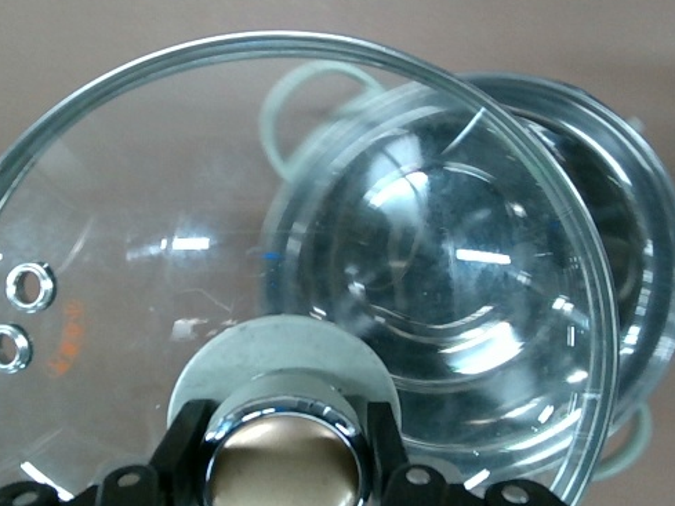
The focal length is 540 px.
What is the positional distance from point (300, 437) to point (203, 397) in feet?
0.120

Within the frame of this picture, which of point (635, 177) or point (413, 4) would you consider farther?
point (413, 4)

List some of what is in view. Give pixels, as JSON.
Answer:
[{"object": "lid", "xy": [221, 235]}]

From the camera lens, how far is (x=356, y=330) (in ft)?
0.933

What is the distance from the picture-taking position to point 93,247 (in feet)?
0.690

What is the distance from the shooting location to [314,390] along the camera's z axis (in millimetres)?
143

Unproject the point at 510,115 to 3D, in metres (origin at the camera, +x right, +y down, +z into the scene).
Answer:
(0.061, -0.049, 0.188)

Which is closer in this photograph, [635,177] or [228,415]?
[228,415]

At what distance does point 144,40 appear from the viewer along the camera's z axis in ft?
1.251

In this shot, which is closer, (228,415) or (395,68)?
(228,415)

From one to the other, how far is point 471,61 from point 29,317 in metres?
0.338

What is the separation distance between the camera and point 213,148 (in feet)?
1.234

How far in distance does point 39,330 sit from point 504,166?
0.617ft

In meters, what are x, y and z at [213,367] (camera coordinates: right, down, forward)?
(-0.036, 0.033, 0.156)

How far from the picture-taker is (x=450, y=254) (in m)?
0.256

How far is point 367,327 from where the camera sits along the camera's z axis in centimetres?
28.5

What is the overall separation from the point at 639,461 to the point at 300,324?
1.480 feet

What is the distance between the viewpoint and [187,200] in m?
0.355
